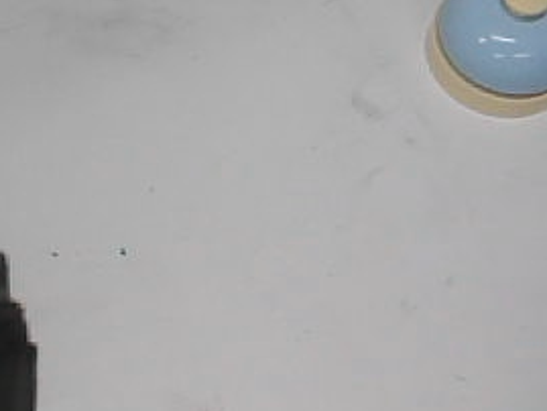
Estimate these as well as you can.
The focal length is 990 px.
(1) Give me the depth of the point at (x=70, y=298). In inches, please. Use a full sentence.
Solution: The estimated depth of the point at (x=70, y=298) from the camera is 14.3 inches.
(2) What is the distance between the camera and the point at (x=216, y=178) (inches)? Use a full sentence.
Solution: The depth of the point at (x=216, y=178) is 15.2 inches.
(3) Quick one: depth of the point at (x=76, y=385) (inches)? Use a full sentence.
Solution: The point at (x=76, y=385) has a depth from the camera of 13.8 inches.
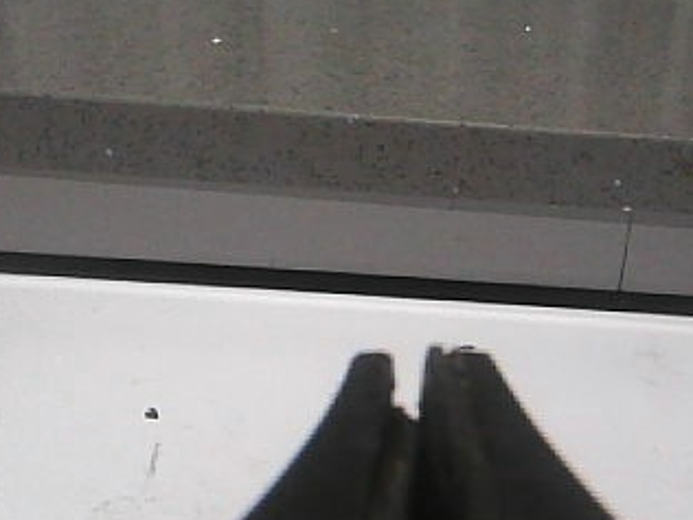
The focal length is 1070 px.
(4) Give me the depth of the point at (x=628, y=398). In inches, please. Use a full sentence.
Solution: The estimated depth of the point at (x=628, y=398) from the camera is 18.6 inches.
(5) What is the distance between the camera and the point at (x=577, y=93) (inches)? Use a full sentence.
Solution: The depth of the point at (x=577, y=93) is 21.8 inches.
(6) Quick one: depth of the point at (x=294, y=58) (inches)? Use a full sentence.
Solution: The point at (x=294, y=58) has a depth from the camera of 23.2 inches.
